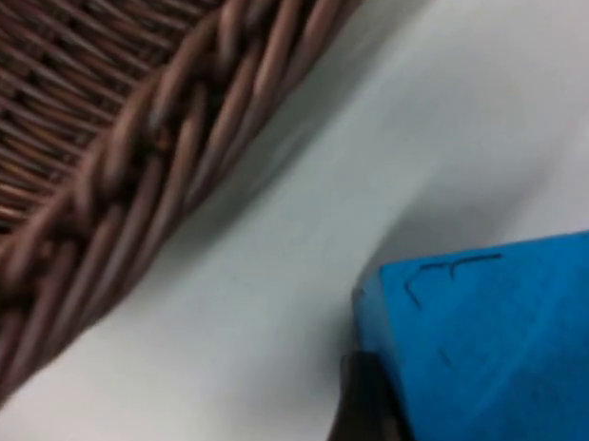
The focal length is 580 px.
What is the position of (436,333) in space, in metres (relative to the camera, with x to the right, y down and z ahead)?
(0.023, 0.018, 0.093)

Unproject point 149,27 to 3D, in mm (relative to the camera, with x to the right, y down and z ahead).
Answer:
(-35, -47, 143)

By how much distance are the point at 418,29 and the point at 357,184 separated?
0.047 metres

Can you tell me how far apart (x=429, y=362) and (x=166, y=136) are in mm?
54

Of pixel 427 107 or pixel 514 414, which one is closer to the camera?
pixel 514 414

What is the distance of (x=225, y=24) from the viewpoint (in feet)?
0.305

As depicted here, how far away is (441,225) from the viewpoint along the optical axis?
0.151 metres

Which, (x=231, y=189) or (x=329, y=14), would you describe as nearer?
(x=329, y=14)

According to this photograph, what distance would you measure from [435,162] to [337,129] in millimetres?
27

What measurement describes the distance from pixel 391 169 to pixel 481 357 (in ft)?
0.237

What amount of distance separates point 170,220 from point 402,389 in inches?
1.77

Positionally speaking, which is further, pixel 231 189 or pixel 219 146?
pixel 231 189

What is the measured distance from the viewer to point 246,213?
6.01 inches

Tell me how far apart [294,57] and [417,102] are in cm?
7.2

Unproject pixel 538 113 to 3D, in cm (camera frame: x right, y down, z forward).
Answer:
(6.4, -2.8, 15.6)

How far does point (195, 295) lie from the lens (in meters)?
0.149

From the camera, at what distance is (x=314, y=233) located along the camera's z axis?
0.496 feet

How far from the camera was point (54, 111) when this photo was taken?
14.0 centimetres

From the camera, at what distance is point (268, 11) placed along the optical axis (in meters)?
0.093

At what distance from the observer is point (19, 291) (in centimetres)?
8.6

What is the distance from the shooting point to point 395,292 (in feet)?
0.323
